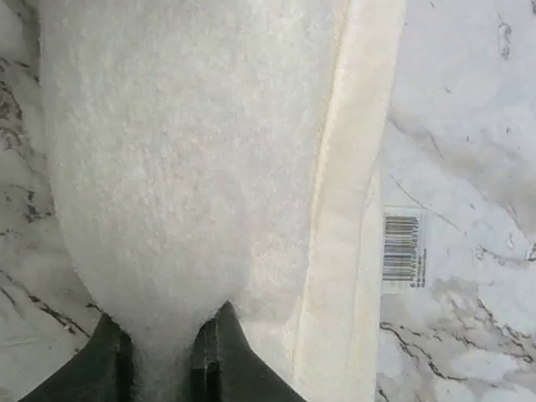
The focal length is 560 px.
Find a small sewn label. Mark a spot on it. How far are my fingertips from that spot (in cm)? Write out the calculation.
Where the fingertips would meet: pixel (175, 311), depth: about 14.9 cm
Small sewn label: pixel (403, 219), depth: about 19.3 cm
Forward = object depth - fingertip depth = 19.3 - 14.9 = 4.4 cm
Right of the fingertips: about 7.7 cm
Down from the fingertips: about -2.6 cm
Total distance = sqrt(forward^2 + right^2 + down^2) = sqrt(4.4^2 + 7.7^2 + (-2.6)^2) = 9.2 cm
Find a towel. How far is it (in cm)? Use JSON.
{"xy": [222, 31], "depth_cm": 12.3}
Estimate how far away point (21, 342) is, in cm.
16.2
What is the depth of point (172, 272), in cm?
11.6
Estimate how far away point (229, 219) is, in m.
0.122
